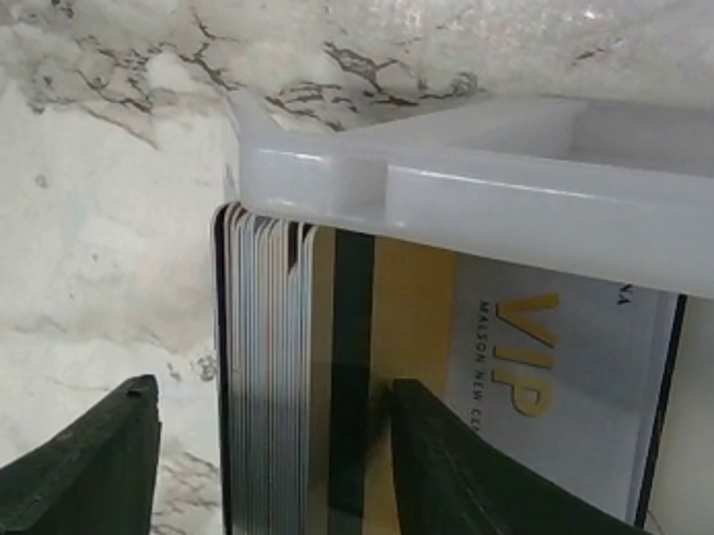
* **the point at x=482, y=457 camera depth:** 10 centimeters.
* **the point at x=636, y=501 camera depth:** 17 centimeters.
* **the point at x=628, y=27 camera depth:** 15 centimeters.
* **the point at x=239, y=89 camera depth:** 19 centimeters.
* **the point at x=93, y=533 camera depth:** 10 centimeters.
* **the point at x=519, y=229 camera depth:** 9 centimeters.
